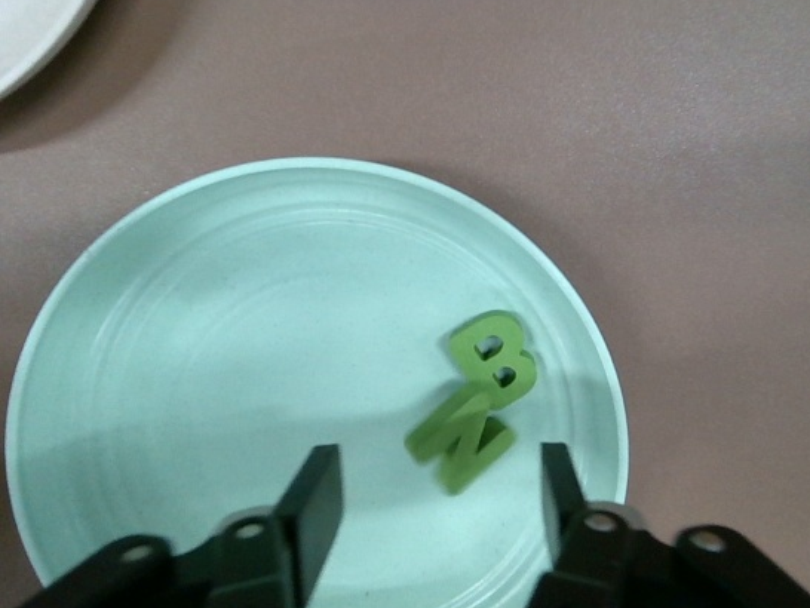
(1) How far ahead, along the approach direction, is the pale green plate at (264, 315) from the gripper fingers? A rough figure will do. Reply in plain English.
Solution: Approx. 43 mm.
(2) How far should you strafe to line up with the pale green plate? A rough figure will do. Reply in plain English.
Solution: 64 mm left or so.
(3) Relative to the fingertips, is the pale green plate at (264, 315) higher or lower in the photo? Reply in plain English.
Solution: In the photo, the pale green plate at (264, 315) appears higher than the fingertips.
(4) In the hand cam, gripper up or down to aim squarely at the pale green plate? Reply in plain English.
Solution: That's a move up.
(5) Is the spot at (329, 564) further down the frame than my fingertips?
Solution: Yes.
